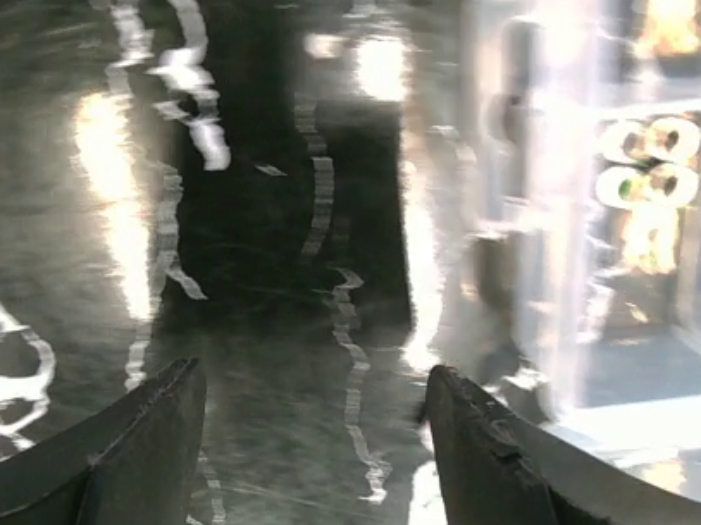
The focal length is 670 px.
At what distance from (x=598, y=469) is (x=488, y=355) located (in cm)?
8.6

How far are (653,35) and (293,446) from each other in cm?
13.1

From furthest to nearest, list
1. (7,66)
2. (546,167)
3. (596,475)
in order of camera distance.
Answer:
1. (546,167)
2. (7,66)
3. (596,475)

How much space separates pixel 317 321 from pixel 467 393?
2.07 inches

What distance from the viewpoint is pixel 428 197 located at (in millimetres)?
160

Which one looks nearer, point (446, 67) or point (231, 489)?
point (446, 67)

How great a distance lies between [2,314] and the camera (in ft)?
0.51

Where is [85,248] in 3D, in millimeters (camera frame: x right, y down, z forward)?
(-62, -3, 154)

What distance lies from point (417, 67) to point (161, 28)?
5.6 cm

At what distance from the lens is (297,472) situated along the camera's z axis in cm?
17.9

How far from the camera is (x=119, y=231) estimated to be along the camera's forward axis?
0.505 feet

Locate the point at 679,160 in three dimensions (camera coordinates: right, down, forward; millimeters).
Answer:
(78, -24, 163)

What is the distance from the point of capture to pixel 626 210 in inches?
6.53

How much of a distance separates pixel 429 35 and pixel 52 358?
117mm

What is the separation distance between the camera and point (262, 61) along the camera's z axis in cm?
14.6

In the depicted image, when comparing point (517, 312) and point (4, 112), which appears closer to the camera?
point (4, 112)

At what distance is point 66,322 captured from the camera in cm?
15.9

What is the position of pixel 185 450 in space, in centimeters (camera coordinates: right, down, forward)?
(-3.3, 3.8, 13.1)

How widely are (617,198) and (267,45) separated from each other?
9.0 cm

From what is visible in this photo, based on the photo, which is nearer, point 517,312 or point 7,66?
point 7,66

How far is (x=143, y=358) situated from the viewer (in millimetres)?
164

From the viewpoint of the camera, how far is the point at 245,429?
174 millimetres

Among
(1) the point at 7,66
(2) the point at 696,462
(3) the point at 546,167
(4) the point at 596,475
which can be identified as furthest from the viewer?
(2) the point at 696,462
